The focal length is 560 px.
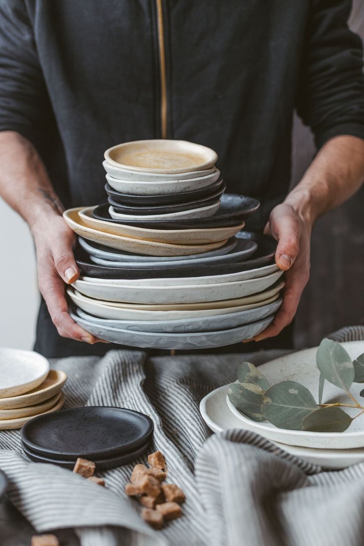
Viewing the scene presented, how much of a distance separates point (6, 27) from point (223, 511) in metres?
1.12

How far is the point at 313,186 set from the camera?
3.76 feet

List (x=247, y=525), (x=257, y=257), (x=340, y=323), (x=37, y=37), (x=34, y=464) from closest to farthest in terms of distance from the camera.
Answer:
(x=247, y=525) < (x=34, y=464) < (x=257, y=257) < (x=37, y=37) < (x=340, y=323)

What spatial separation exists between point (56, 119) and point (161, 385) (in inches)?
29.1

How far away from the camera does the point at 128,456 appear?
26.4 inches

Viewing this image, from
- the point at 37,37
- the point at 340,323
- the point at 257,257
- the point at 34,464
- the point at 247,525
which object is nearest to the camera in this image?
the point at 247,525

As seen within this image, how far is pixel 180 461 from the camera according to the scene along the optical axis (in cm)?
66

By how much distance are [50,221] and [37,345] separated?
0.51 meters

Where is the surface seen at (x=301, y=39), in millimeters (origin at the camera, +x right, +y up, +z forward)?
(261, 510, 1217)

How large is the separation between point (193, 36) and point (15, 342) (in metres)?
1.84

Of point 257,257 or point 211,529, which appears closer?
point 211,529

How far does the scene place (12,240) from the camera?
2484 millimetres

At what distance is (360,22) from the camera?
78.7 inches

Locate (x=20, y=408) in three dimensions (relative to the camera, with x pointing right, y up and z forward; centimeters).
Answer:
(-23, -19, 80)

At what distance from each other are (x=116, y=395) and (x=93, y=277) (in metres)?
0.22

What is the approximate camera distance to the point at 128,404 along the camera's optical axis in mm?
850

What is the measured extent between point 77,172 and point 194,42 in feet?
1.25

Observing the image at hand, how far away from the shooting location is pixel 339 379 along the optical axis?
2.17 ft

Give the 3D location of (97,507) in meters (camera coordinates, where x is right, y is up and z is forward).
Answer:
(-0.08, -0.23, 0.54)

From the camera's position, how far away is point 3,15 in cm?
124

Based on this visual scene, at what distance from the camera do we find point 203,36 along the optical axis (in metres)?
1.19

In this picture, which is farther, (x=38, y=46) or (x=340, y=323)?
(x=340, y=323)

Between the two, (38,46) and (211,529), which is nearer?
(211,529)
